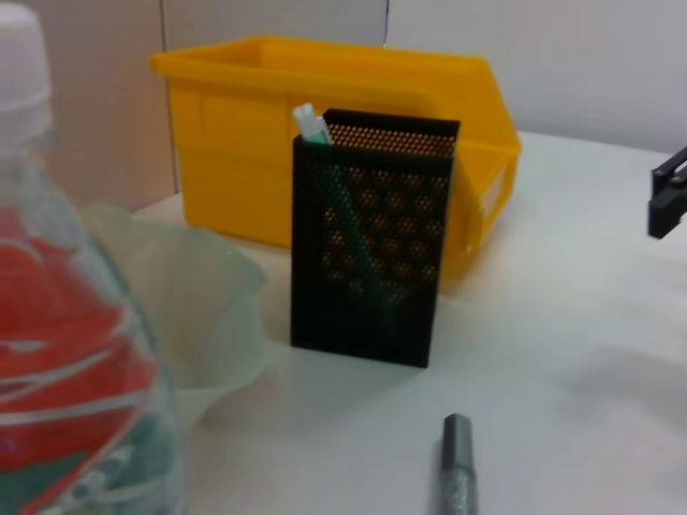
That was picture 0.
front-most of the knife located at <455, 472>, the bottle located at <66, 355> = The bottle.
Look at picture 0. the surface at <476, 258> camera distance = 45 centimeters.
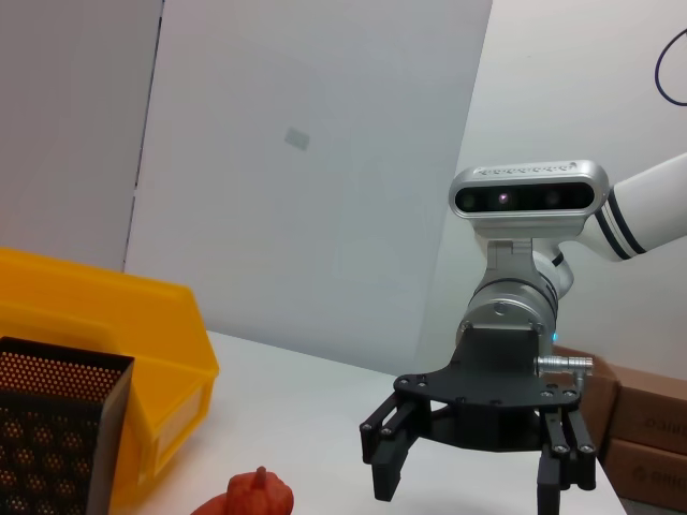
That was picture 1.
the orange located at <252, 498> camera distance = 34 centimeters.
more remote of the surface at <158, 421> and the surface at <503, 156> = The surface at <503, 156>.
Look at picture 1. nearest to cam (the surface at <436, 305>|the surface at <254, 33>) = The surface at <254, 33>.
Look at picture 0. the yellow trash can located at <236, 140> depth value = 42 centimeters.
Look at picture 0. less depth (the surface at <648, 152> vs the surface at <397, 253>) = The surface at <397, 253>.
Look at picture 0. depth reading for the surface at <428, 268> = 30 centimeters.
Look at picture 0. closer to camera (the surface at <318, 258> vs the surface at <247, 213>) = The surface at <318, 258>.
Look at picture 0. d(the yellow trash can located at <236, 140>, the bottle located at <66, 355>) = 33 centimeters.
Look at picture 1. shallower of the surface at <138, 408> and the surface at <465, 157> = The surface at <138, 408>.
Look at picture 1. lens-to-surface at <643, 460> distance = 222 centimeters.
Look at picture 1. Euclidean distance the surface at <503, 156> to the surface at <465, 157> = 14 centimeters.
